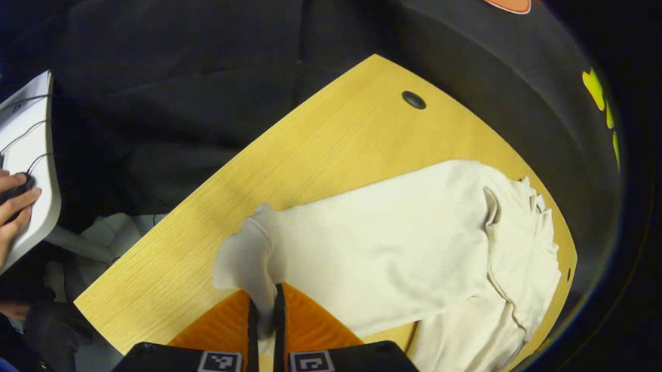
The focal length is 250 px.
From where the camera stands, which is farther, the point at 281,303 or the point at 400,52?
the point at 400,52

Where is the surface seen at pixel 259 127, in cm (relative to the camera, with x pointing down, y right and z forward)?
(-22.7, -23.4, 76.9)

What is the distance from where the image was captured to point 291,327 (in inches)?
3.52

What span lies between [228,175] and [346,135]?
0.162 metres

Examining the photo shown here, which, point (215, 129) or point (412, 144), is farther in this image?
point (215, 129)

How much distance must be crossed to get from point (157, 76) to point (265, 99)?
1.096 feet

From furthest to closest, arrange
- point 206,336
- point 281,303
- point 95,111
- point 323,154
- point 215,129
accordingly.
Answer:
point 215,129, point 95,111, point 323,154, point 281,303, point 206,336

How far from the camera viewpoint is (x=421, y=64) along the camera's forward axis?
0.482 m

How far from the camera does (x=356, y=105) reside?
0.355 meters

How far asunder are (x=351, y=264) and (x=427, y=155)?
8.84 inches

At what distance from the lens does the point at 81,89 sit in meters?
0.322

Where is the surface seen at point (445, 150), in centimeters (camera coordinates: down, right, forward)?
(-6.5, 19.0, 36.1)

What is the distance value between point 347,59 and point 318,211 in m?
0.550

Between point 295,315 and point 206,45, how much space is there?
0.642 metres

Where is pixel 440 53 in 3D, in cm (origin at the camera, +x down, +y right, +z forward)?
(-32.4, 26.7, 42.0)

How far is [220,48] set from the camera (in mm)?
468

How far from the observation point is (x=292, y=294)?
0.401 ft

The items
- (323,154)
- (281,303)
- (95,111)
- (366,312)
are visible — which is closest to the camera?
(281,303)

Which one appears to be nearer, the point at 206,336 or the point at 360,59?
the point at 206,336

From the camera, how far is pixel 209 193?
0.725ft

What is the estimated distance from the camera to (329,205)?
24.0cm

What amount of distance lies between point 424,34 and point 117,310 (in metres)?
0.712

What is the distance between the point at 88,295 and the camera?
0.394ft
